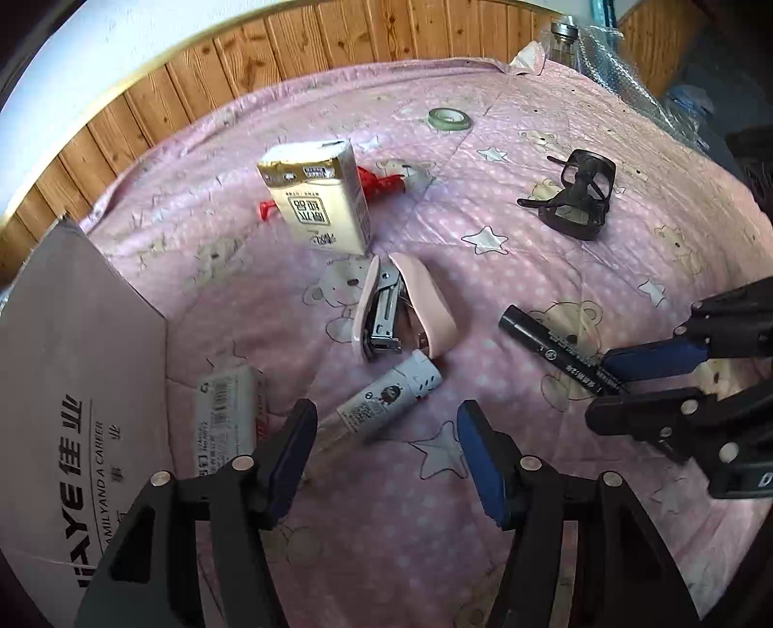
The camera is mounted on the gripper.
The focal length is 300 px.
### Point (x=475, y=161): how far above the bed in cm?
Its height is 0.0 cm.

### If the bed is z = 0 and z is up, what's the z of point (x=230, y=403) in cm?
It's 1.6 cm up.

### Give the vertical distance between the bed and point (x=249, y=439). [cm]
It's 1.6 cm up.

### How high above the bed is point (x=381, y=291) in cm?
It's 1.7 cm up.

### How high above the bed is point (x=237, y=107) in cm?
It's 4.7 cm up.

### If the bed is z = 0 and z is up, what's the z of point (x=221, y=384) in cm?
It's 1.6 cm up.

